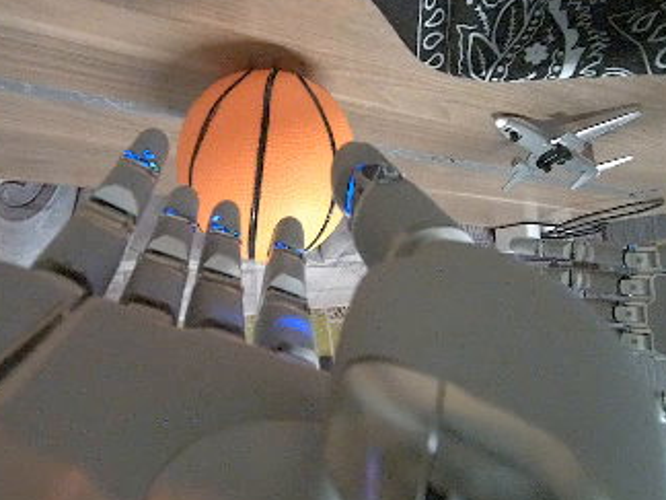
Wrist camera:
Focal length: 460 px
Input: Point to the ball, then give the depth in centimetres.
Output: 262,147, 24.6 cm
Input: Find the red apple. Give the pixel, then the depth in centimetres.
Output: There isn't a red apple in this view.
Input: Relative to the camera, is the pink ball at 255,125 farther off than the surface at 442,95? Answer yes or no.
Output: I can't find the pink ball in this picture.
